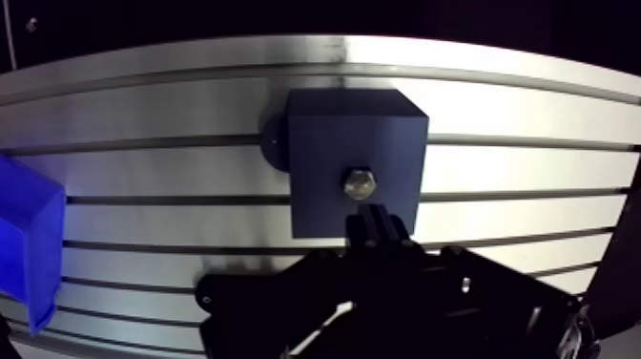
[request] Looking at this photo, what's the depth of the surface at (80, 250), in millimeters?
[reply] 308 mm
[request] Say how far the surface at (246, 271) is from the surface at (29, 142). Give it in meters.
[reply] 0.233 m
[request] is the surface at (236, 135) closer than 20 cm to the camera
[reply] no
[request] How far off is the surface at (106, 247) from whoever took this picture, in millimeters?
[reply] 310 mm
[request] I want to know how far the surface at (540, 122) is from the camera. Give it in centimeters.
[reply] 25.4 cm
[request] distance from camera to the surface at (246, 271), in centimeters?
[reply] 31.7 cm
